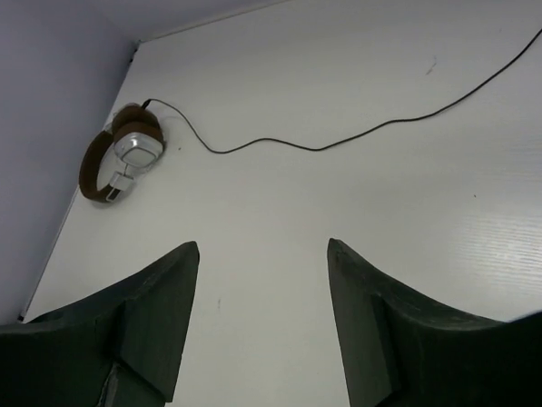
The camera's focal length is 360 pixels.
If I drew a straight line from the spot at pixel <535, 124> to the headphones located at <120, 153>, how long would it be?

55.3 cm

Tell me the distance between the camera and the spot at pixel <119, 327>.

7.4 cm

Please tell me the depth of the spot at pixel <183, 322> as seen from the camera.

12.3 cm

